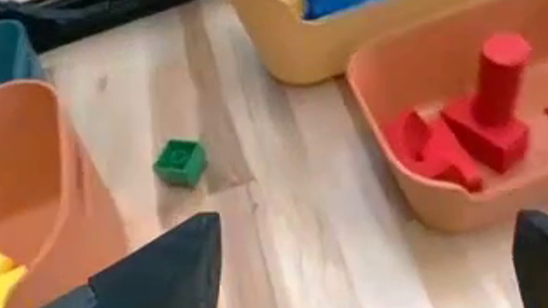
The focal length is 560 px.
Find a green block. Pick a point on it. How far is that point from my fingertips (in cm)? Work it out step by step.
Where the fingertips would meet: at (363, 238), depth ≈ 10.9 cm
Green block: at (182, 163), depth ≈ 45.8 cm
Forward = object depth - fingertip depth = 45.8 - 10.9 = 34.9 cm
Right of the fingertips ≈ -11.4 cm
Down from the fingertips ≈ -0.2 cm
Distance = sqrt(forward^2 + right^2 + down^2) = sqrt(34.9^2 + (-11.4)^2 + (-0.2)^2) = 36.7 cm
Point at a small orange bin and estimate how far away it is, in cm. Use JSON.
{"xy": [415, 70], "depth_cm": 43.3}
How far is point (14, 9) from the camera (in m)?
0.611
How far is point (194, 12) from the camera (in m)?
0.634
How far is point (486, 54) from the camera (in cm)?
35.6
